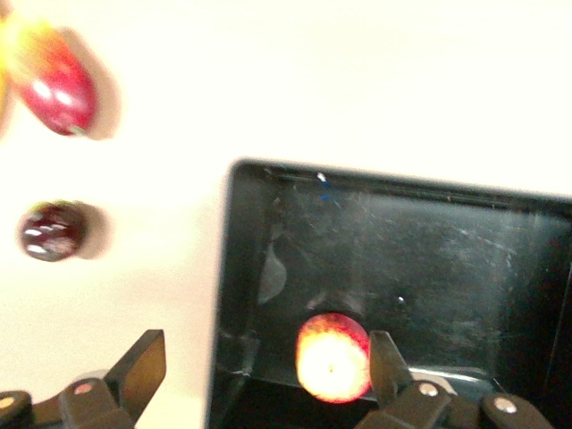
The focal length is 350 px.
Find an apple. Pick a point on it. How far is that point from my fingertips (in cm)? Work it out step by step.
Where the fingertips would meet: pixel (267, 349), depth ≈ 16.4 cm
Apple: pixel (332, 358), depth ≈ 29.3 cm
Forward = object depth − fingertip depth = 29.3 − 16.4 = 12.9 cm
Right of the fingertips ≈ 4.8 cm
Down from the fingertips ≈ 5.7 cm
Total distance = √(forward² + right² + down²) = √(12.9² + 4.8² + 5.7²) = 14.9 cm
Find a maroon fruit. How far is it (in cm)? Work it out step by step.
Pixel: (51, 231)
Opposite edges: (53, 203), (53, 261)
Apparent size = 261 − 203 = 58 px
Real size ≈ 5.9 cm
Depth = focal length × real size / apparent size = 350 × 5.9 / 58 = 35.6 cm
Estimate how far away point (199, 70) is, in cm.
34.8
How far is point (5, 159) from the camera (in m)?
0.389
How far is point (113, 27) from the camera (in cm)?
35.5
